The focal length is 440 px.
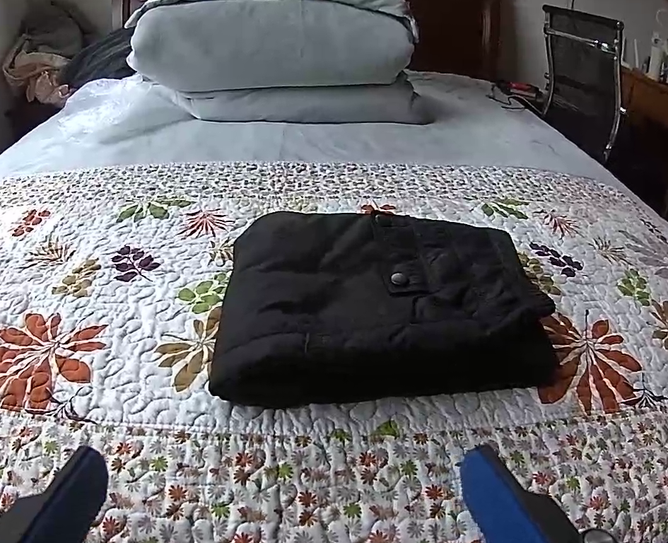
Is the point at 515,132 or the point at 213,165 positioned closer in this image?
the point at 213,165

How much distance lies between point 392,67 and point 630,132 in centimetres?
95.5

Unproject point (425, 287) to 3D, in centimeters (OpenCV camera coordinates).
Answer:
(8.9, 1.4, 41.7)

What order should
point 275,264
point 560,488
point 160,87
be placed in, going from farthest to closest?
point 160,87 > point 275,264 > point 560,488

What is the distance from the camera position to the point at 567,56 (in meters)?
1.389

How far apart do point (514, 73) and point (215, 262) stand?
7.018 feet

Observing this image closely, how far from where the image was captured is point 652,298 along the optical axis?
0.528 m

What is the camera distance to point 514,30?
1900 millimetres

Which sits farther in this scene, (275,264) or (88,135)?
(88,135)

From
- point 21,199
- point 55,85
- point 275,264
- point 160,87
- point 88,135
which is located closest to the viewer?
point 275,264

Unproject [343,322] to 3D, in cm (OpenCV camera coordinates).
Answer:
(0.8, 4.2, 36.0)

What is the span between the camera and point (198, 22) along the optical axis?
90.8 cm

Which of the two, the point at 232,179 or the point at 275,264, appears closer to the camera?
the point at 275,264

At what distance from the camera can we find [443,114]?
1.240 meters

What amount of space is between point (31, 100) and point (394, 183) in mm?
1795

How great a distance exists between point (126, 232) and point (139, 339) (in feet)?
0.854

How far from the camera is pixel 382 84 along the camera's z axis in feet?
3.543

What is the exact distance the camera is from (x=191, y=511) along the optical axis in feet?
0.896

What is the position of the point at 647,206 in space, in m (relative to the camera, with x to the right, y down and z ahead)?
(0.790, -0.194, 0.877)

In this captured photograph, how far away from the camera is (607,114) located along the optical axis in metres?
1.283

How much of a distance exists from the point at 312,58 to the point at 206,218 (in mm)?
573

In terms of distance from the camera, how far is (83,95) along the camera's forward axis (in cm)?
115.6

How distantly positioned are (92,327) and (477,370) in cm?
40.3
